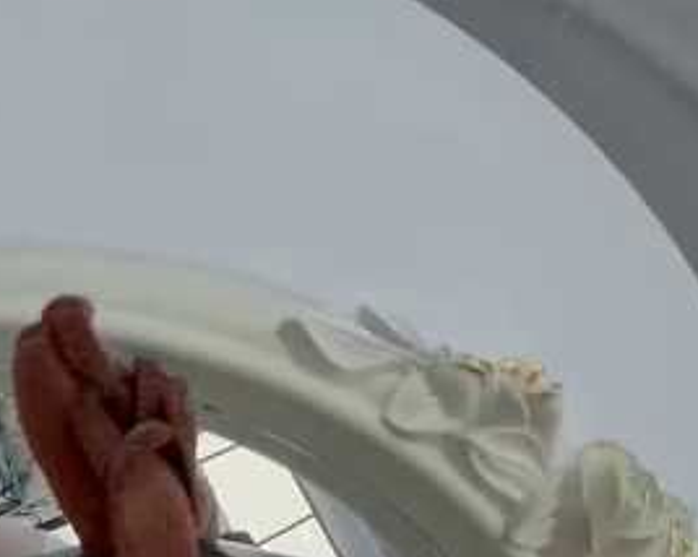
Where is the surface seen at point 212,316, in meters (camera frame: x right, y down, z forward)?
(-0.047, 0.013, 0.133)

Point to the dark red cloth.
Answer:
(115, 550)

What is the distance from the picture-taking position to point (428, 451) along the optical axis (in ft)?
0.44

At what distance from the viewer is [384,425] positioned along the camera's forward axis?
134mm

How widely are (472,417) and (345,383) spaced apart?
0.151 feet

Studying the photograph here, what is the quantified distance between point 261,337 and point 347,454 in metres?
0.05

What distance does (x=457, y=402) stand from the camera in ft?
0.46

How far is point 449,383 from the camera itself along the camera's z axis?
144mm

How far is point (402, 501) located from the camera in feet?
0.47

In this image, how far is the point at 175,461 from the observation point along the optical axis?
0.08m

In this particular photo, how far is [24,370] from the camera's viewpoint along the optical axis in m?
0.07

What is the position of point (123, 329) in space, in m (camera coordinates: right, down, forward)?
(-0.074, 0.016, 0.116)

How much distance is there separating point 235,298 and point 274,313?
0.02 meters

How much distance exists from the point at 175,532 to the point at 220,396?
0.211ft

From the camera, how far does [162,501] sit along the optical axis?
7.5cm
